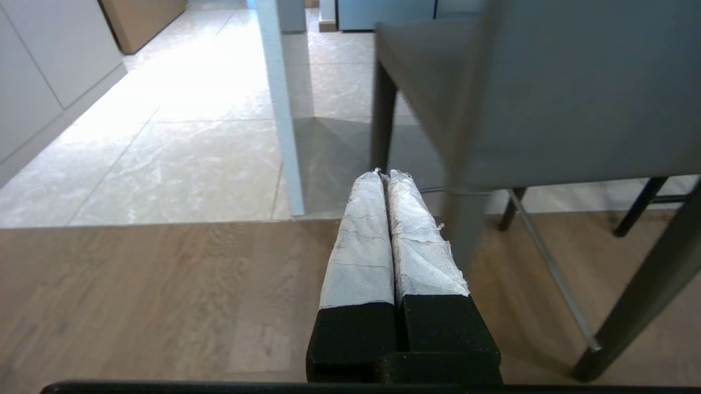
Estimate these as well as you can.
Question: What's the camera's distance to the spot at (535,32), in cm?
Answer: 24.6 cm.

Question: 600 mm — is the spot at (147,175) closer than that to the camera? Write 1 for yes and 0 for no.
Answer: 0

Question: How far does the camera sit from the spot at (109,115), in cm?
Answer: 156.4 cm.

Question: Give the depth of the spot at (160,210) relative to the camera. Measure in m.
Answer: 1.112 m.

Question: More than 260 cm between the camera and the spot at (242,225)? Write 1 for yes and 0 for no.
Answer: 0

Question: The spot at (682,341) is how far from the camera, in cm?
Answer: 79.9 cm.

